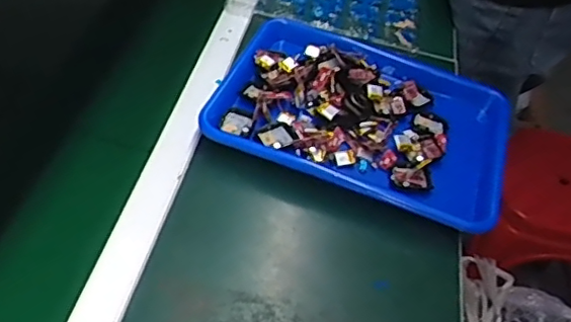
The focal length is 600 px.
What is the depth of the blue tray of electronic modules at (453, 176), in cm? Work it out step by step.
Edges: (220, 82), (503, 186)
True size ≈ 36.3 cm
Apparent size = sqrt((503 - 220)^2 + (186 - 82)^2) = 302 px
Depth = focal length * true size / apparent size = 600 * 36.3 / 302 = 72.1 cm
